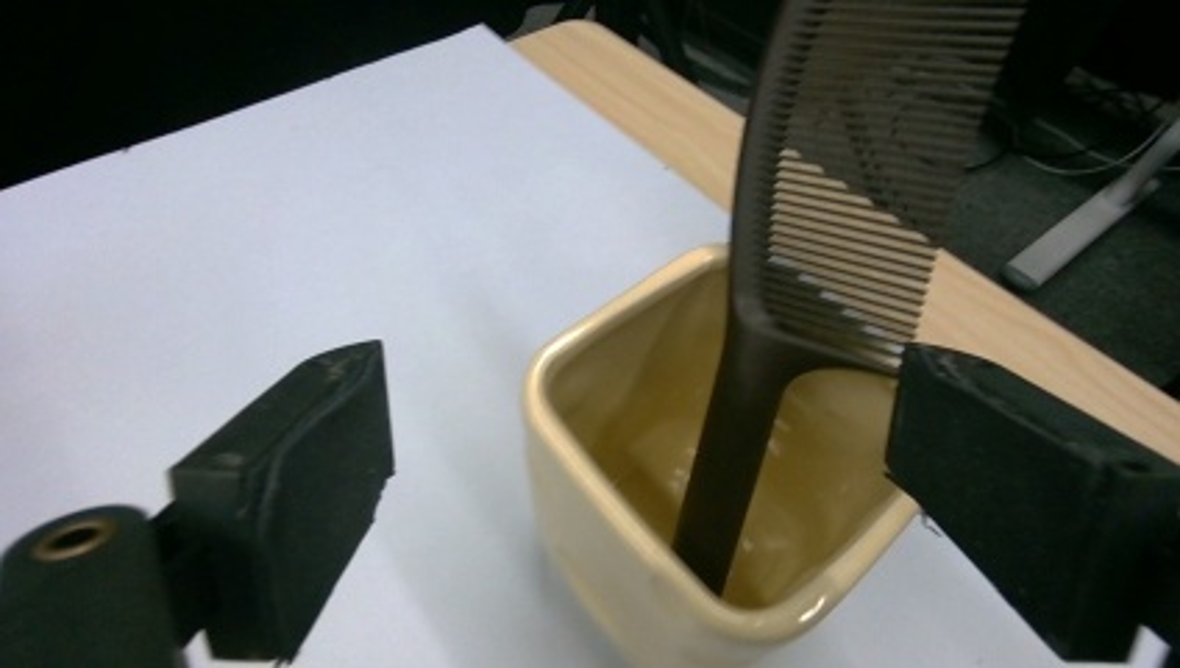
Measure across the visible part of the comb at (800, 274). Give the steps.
Physical span ≈ 4.0 cm
Edge pixels: (733, 252), (918, 314)
Span in the image = √((918 - 733)² + (314 - 252)²) = 195 px
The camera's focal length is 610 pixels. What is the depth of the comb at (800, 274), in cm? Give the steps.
Depth = focal length × physical span / span in the image = 610 × 4.0 / 195 = 12.5 cm
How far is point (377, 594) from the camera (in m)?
0.215
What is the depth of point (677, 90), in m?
0.432
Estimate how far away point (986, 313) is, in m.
0.321
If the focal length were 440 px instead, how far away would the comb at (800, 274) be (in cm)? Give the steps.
Depth = focal length × physical span / span in the image = 440 × 4.0 / 195 = 9.0 cm
